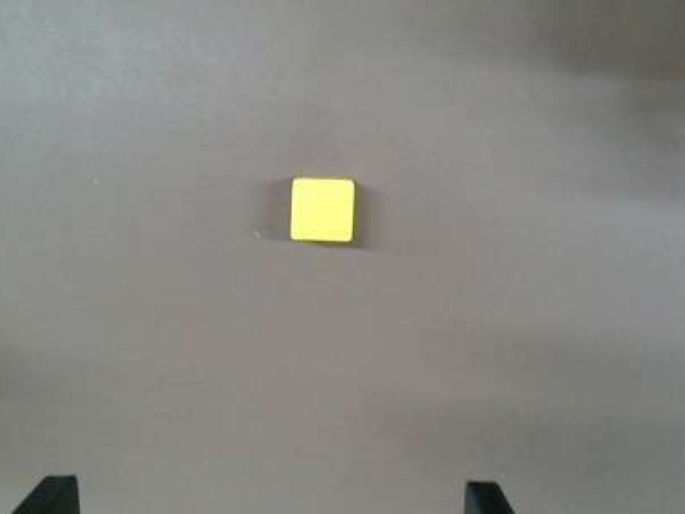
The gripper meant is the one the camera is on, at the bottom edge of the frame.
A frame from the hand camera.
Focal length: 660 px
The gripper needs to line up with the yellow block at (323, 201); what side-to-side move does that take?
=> right by 0.6 inches
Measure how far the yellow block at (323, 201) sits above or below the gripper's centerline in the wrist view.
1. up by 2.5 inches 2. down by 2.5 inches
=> 1. up by 2.5 inches
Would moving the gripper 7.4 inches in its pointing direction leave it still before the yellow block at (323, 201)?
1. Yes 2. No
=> 1. Yes
